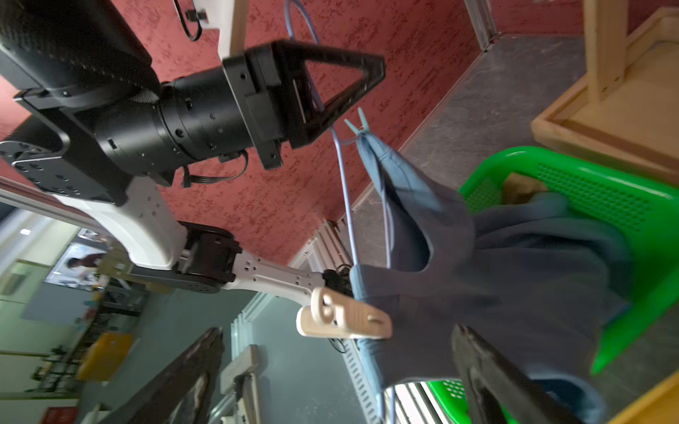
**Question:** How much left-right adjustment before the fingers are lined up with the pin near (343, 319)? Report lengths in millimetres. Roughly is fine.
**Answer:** Right by 4 millimetres

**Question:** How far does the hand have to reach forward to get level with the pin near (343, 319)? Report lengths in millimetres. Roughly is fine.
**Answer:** 25 millimetres

